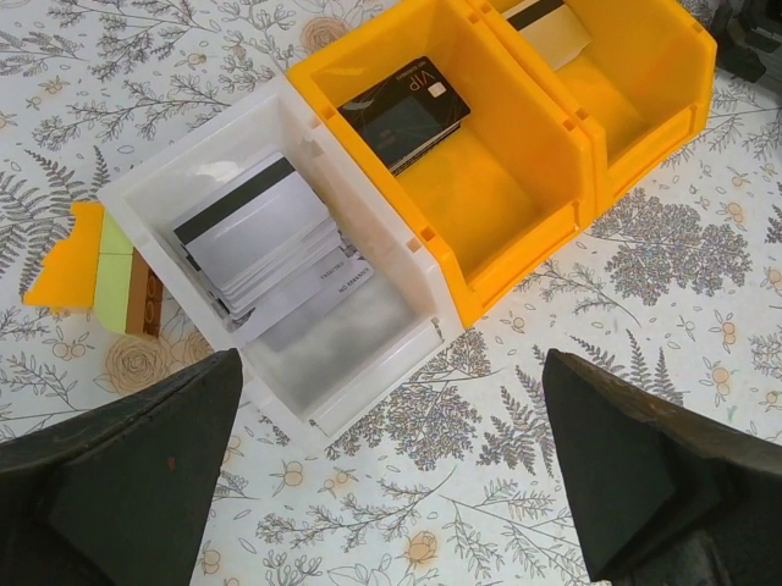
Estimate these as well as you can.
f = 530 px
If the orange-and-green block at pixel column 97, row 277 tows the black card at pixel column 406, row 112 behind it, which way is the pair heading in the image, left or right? Left.
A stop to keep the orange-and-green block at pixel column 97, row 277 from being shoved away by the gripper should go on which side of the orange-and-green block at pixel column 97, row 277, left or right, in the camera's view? Left.
